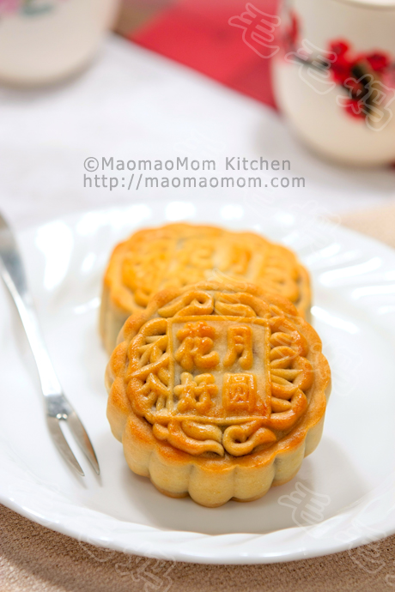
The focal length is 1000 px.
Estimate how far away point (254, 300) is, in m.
0.30
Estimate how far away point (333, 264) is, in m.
0.36
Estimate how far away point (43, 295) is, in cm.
34.9
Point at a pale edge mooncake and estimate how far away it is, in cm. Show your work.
Position in the image: (217, 391)
Opposite edges: (128, 463), (303, 321)
Size in pixels = √((303 − 128)² + (463 − 321)²) = 225 px
True size ≈ 6.4 cm
Depth = focal length × true size ÷ size in pixels = 1000 × 6.4 ÷ 225 = 28.4 cm
